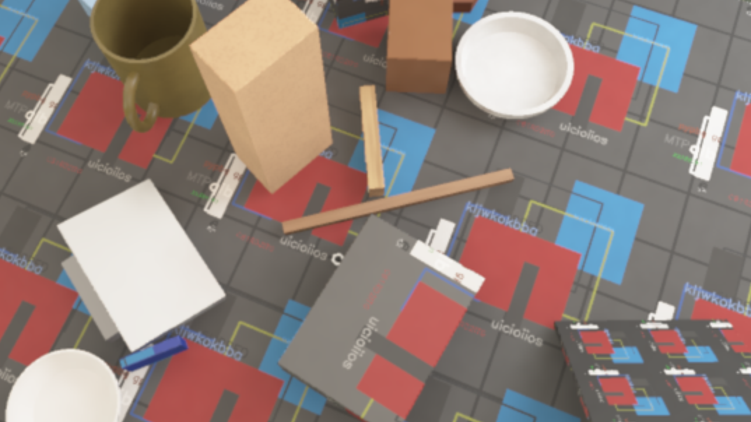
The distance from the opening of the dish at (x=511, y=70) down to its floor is 19mm.
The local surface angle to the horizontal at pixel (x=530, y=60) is 0 degrees.
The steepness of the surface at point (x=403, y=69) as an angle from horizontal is 90 degrees.
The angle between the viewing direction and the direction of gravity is 18 degrees.
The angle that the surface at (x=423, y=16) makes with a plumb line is 90 degrees.
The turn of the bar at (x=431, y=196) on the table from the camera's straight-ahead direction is 75 degrees.
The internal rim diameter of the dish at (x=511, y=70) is 97mm.
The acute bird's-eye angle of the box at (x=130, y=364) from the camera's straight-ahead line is 66 degrees.
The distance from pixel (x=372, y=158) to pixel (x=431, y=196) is 62mm.
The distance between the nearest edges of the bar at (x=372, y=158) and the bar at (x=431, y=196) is 5mm.
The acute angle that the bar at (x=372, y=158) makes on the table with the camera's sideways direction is 85 degrees.
